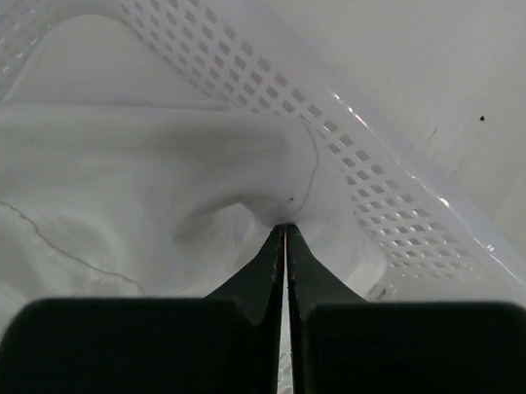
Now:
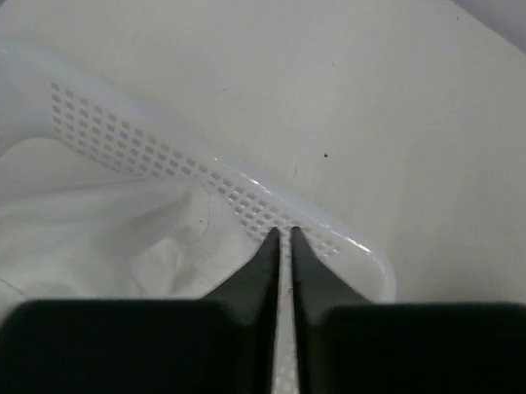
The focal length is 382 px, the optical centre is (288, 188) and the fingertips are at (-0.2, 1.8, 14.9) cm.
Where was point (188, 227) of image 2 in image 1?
[277, 194]
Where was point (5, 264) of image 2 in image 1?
[18, 187]
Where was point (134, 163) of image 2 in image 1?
[218, 79]
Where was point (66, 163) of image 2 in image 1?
[128, 59]
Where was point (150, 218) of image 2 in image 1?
[221, 170]
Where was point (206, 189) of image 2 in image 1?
[314, 141]
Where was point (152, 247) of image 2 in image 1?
[218, 211]
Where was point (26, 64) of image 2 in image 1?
out of view
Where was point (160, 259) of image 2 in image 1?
[223, 228]
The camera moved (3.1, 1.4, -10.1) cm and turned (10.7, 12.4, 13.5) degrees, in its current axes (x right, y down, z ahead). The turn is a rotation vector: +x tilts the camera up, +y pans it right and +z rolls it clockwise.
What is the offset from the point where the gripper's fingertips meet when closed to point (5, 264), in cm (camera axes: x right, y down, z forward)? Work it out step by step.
In image 1: (18, 187)
Lens distortion: small
Corrected for the turn = (18, 187) rotated by (-10.7, -12.4, -13.5) degrees = (-126, 358)
Disparity in x = -126 − 5 = -131 px
Pixels from centre = -126 − 288 = -414 px
Depth = (focal length × move right − pixels from centre × move ahead) ÷ disparity = (382 × 3.1 − (-414) × (-10.1)) ÷ (-131) = (1184.2 − 4181.4) ÷ (-131) = -2997.2 ÷ (-131) = 22.9 cm
Right of the camera ≈ -17.2 cm
Down from the camera ≈ 4.6 cm
From the fingertips = (right, down, depth) − fingertips = (-17.2, 4.6, 22.9) − (-0.2, 1.8, 14.9) = (-17.0, 2.8, 8.0) cm
Between the fingers? no
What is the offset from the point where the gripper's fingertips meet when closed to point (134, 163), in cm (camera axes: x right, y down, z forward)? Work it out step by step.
In image 1: (218, 79)
Lens distortion: small
Corrected for the turn = (218, 79) rotated by (-10.7, -12.4, -13.5) degrees = (115, 178)
Disparity in x = 115 − 134 = -19 px
Pixels from centre = 115 − 288 = -173 px
Depth = (focal length × move right − pixels from centre × move ahead) ÷ disparity = (382 × 3.1 − (-173) × (-10.1)) ÷ (-19) = (1184.2 − 1747.3) ÷ (-19) = -563.1 ÷ (-19) = 29.6 cm
Right of the camera = (x − centre x) × depth ÷ focal length = (134 − 288) × 29.6 ÷ 382 = -11.9 cm
Down from the camera = (y − centre y) × depth ÷ focal length = (163 − 188) × 29.6 ÷ 382 = -1.9 cm
From the fingertips = (right, down, depth) − fingertips = (-11.9, -1.9, 29.6) − (-0.2, 1.8, 14.9) = (-11.7, -3.7, 14.7) cm
Between the fingers? no
